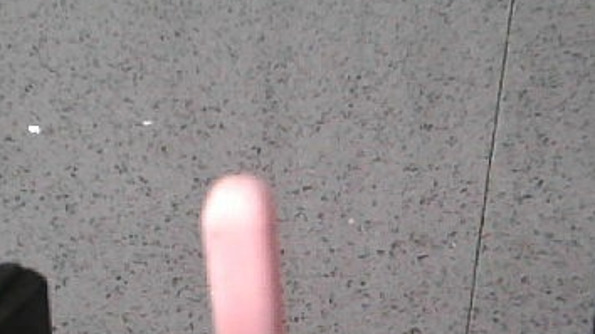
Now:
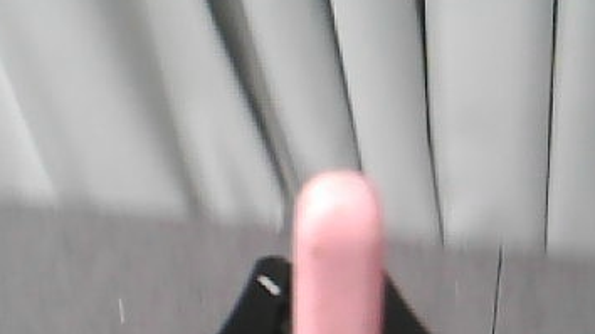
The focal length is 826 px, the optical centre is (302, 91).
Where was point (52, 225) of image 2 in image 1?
out of view
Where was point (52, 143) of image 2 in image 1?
out of view
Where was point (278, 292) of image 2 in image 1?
on the gripper
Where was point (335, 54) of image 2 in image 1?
out of view
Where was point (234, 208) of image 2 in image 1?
out of view
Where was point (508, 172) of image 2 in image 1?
out of view
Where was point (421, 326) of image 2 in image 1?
on the gripper
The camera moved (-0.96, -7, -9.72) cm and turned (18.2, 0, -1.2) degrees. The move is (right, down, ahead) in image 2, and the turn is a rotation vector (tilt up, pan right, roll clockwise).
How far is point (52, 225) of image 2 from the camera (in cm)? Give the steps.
Match in image 1: out of view, so can't triangulate
Depth ≈ 64.5 cm
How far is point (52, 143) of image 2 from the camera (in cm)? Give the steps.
Match in image 1: out of view, so can't triangulate
Depth ≈ 64.7 cm
